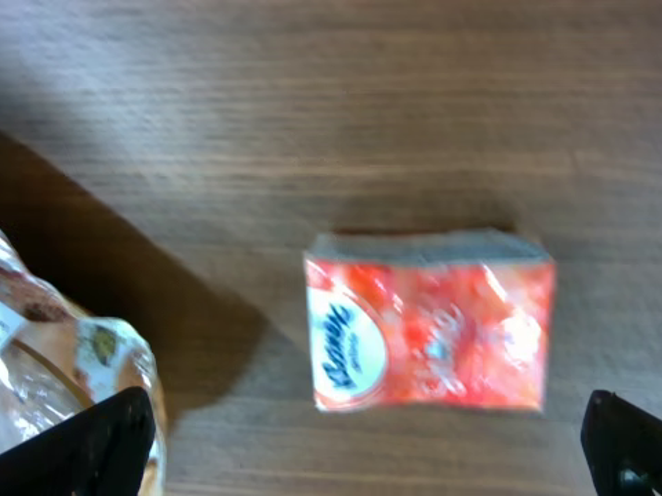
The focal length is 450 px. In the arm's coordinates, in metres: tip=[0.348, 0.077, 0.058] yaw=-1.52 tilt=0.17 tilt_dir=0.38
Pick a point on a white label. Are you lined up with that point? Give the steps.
White label: pixel (349, 352)
Spot straight below the gripper: (375, 333)
Offset right in the picture: about -0.007 m
Offset up in the picture: about -0.008 m
Picture right, in the arm's axes = (cos(yaw), sin(yaw)) = (cos(-1.52), sin(-1.52)) = (0.051, -0.999)
Picture up, in the arm's axes = (-sin(yaw), cos(yaw)) = (0.999, 0.051)
Move = offset right * picture right + offset up * picture up = -0.007 * (0.051, -0.999) + (-0.008) * (0.999, 0.051) = (-0.008, 0.007) m
Target = tip + move = (0.348, 0.077) + (-0.008, 0.007) = (0.340, 0.084) m
Length of the move = sqrt((-0.008)^2 + 0.007^2) = 0.011 m
Lined up (within 0.02 m)? 0.011 < 0.02, so yes
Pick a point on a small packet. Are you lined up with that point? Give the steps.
Small packet: pixel (429, 302)
Spot straight below the gripper: (375, 333)
Offset right in the picture: about 0.015 m
Offset up in the picture: about 0.009 m
Picture right, in the arm's axes = (cos(yaw), sin(yaw)) = (cos(-1.52), sin(-1.52)) = (0.051, -0.999)
Picture up, in the arm's axes = (-sin(yaw), cos(yaw)) = (0.999, 0.051)
Move = offset right * picture right + offset up * picture up = 0.015 * (0.051, -0.999) + 0.009 * (0.999, 0.051) = (0.010, -0.015) m
Target = tip + move = (0.348, 0.077) + (0.010, -0.015) = (0.358, 0.062) m
Length of the move = sqrt(0.010^2 + (-0.015)^2) = 0.018 m
Lined up (within 0.02 m)? 0.018 < 0.02, so yes
